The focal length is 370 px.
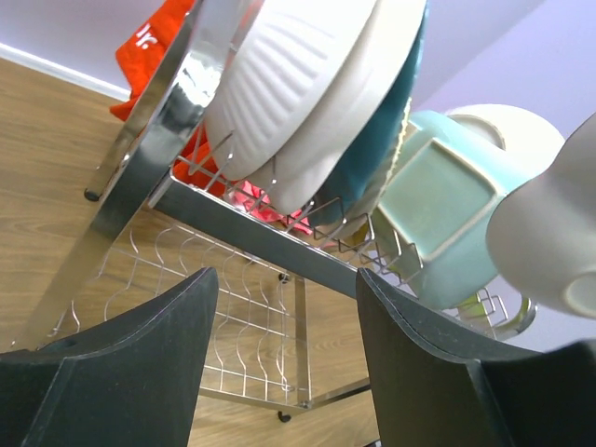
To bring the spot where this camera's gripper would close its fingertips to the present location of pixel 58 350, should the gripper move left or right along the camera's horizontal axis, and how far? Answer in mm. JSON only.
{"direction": "left", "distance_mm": 39}

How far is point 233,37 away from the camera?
0.203 meters

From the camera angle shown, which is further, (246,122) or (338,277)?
(338,277)

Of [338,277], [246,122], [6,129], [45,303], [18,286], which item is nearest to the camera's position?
[246,122]

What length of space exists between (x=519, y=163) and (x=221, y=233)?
0.781ft

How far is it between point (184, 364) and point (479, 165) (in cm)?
27.3

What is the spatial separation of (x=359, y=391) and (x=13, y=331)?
430 mm

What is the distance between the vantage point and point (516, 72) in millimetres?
864

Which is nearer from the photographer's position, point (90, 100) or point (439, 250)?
point (439, 250)

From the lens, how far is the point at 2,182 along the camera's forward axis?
486mm

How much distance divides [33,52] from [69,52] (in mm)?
53

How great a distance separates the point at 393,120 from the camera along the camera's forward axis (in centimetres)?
21.1

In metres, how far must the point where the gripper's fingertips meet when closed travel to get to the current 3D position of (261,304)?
0.547

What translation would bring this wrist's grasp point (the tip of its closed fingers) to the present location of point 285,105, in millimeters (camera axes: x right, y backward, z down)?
(-2, -42, -83)

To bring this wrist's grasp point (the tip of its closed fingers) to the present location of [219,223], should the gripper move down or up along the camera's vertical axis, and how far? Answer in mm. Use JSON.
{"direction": "up", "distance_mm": 22}

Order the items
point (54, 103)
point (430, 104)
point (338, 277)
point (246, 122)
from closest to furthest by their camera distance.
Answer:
point (246, 122), point (338, 277), point (54, 103), point (430, 104)

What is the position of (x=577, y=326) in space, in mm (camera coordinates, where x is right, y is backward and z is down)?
(559, -726, 199)

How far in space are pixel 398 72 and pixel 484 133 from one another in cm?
19.3

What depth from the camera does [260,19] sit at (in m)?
0.196

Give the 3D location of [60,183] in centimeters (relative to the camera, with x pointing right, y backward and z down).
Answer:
(-35.9, -54.0, -6.6)

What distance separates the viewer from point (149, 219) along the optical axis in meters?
0.612

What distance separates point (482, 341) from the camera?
72 millimetres

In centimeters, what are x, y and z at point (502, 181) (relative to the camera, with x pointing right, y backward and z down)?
(15.1, -27.1, -3.5)

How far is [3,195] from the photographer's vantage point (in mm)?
479

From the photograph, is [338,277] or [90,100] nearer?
[338,277]

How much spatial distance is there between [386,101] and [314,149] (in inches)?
1.96

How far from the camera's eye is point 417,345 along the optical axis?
0.231 ft
